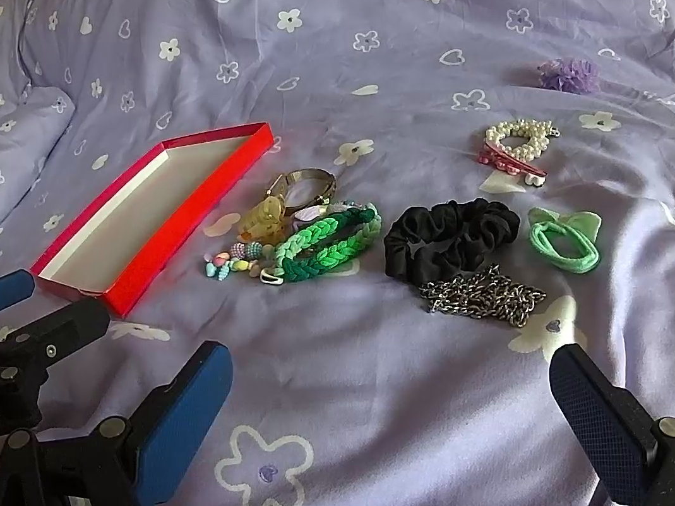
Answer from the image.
A person faces the camera. To push the purple scrunchie at pixel <569, 75> toward the black scrunchie at pixel <449, 236>, which way should they slide it, their right or left?
Answer:
Right.
If a depth cutoff kept only the closer of the black scrunchie at pixel <449, 236> and the purple scrunchie at pixel <569, 75>, would the black scrunchie at pixel <449, 236> be kept?
Answer:
Yes.
From the camera's view, which of left or right makes the statement 'the purple scrunchie at pixel <569, 75> lies to the ___ of the black scrunchie at pixel <449, 236>' true?
Answer:
Right.
